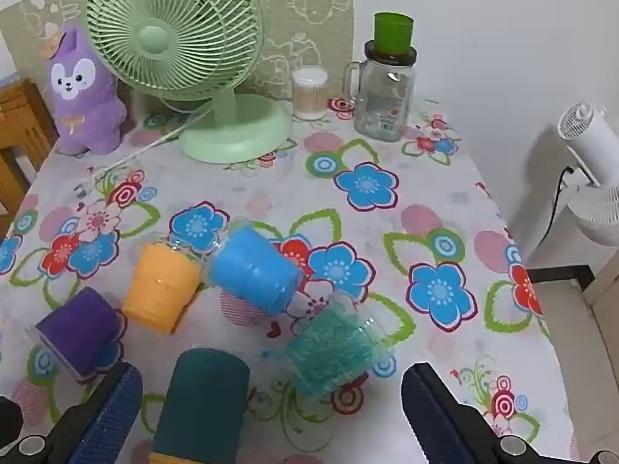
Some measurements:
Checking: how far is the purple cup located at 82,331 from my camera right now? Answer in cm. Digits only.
32.1
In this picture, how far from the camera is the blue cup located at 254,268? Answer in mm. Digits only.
338
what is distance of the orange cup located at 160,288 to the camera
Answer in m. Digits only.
0.335
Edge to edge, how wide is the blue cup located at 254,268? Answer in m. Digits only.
0.058
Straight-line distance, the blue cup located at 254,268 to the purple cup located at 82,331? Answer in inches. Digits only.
6.9
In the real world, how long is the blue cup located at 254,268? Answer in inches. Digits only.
3.2
